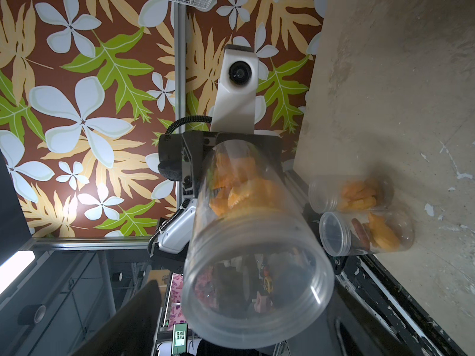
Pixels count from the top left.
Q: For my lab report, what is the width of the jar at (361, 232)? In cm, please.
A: About 6.5 centimeters.
